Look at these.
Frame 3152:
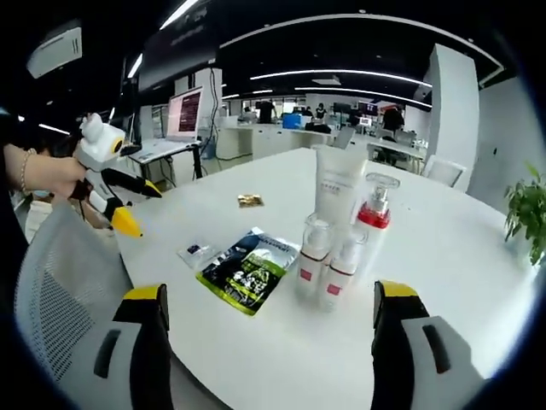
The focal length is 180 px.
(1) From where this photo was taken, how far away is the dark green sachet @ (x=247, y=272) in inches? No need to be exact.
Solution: 10 inches.
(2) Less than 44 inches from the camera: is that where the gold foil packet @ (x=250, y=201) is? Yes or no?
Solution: Yes.
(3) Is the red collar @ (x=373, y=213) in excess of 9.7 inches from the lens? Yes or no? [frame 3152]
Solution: No.
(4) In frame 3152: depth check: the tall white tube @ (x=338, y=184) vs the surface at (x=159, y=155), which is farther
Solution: The surface at (x=159, y=155).
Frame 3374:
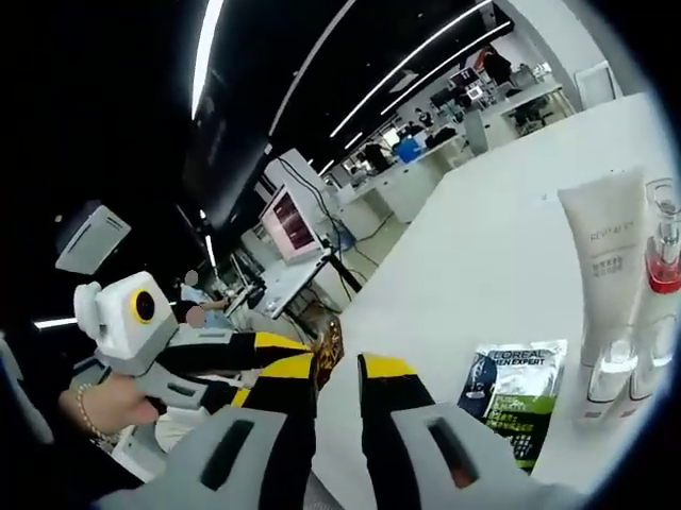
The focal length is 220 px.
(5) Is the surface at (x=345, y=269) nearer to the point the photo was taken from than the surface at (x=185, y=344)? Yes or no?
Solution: No.
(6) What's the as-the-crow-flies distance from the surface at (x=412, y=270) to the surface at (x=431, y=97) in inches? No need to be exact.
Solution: 210 inches.
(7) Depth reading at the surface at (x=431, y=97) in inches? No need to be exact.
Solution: 152 inches.
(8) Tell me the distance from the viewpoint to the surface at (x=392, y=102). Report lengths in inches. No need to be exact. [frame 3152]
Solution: 157 inches.
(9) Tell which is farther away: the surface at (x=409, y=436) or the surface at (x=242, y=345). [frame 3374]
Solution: The surface at (x=242, y=345).
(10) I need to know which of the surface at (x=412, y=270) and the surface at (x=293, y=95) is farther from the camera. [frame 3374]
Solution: The surface at (x=293, y=95).
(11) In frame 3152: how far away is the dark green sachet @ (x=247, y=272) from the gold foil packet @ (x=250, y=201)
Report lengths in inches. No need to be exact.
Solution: 10 inches.
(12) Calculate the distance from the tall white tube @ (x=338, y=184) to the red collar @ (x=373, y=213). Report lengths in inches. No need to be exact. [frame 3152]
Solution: 2 inches.
